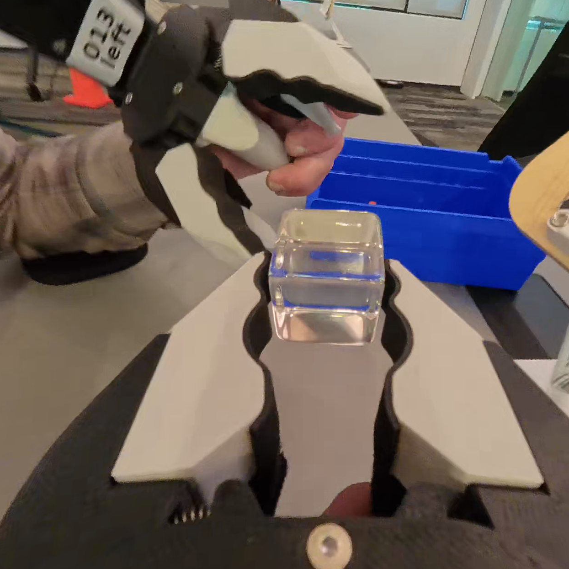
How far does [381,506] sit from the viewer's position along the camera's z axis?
0.787ft

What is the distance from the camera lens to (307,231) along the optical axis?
0.429ft

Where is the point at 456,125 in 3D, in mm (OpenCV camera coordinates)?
(1747, -1589, 3538)

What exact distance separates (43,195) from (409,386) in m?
0.406

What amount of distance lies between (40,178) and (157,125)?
0.773 ft

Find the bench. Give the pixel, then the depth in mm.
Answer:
[7, 379], 336 mm

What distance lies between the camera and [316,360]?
0.350m

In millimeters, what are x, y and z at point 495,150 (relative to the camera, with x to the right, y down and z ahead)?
(663, -418, 1083)

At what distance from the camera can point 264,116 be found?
22.8cm

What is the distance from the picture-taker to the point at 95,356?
14.01 inches

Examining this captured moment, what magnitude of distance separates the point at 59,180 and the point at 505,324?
0.476 m

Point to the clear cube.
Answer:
[326,277]

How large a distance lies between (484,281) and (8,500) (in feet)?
1.583

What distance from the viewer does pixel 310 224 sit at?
133 mm

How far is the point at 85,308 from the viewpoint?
40.3 cm

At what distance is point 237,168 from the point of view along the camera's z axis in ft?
0.833
